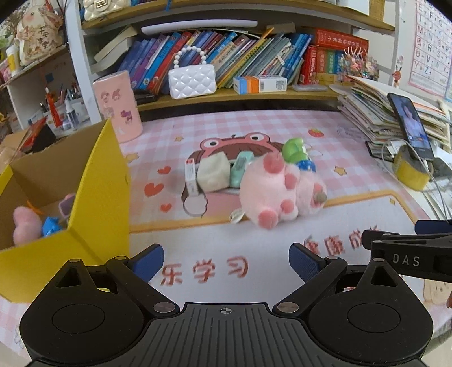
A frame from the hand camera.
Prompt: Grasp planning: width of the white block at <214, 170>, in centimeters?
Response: It's about 5.0 centimeters across.

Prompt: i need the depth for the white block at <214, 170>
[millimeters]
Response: It's about 296 millimeters away.

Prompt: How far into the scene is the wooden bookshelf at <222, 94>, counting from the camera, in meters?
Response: The depth is 0.525 meters.

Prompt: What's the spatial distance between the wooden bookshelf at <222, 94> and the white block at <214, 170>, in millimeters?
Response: My estimate is 327 millimeters.

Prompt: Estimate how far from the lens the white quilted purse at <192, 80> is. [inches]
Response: Roughly 19.2 inches.

